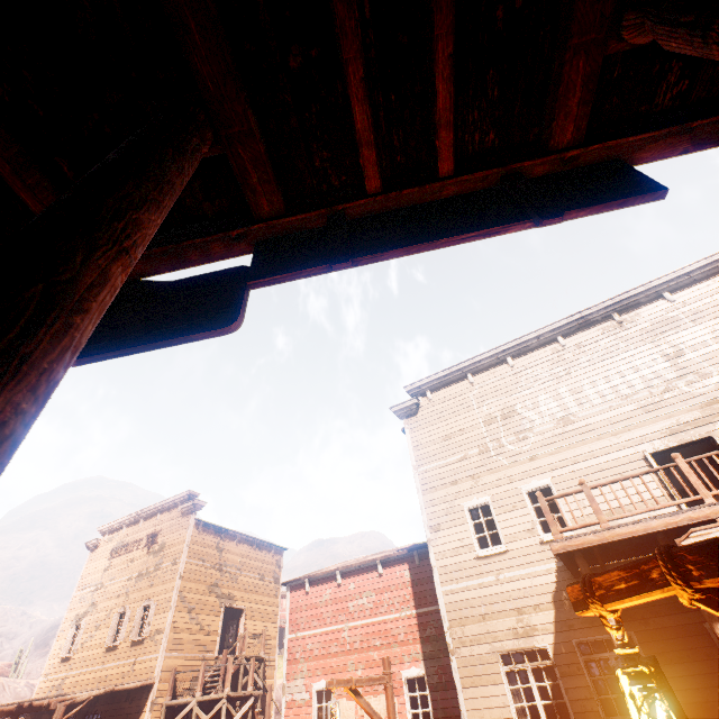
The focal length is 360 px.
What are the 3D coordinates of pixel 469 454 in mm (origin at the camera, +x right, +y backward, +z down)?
(4078, -13383, 3534)

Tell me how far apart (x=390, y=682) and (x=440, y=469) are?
6741 mm

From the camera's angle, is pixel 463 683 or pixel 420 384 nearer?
pixel 463 683

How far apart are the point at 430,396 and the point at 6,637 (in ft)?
338

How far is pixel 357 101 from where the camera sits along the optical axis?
5.33 feet

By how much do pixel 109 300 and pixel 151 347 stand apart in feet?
2.94

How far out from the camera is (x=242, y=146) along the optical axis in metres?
1.72

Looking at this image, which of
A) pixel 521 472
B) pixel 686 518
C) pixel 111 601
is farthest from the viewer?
pixel 111 601

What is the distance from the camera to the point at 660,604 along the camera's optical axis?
8.75m

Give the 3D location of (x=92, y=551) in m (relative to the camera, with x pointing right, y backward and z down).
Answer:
(-18.04, -24.31, 12.95)

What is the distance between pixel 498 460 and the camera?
12711mm

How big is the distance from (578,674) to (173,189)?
41.8ft

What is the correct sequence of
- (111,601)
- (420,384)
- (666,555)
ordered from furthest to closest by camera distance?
(111,601), (420,384), (666,555)

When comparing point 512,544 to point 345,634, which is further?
point 345,634

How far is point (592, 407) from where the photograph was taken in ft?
39.7

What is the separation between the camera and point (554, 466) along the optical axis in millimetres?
11664

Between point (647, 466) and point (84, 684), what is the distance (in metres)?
26.9

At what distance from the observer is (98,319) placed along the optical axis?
788mm

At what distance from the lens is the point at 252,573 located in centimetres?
2284

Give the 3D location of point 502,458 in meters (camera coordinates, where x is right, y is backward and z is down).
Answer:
(5.04, -12.66, 3.50)

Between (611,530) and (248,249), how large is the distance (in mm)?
8996

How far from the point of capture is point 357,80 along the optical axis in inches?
61.7

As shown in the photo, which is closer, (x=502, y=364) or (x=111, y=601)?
(x=502, y=364)
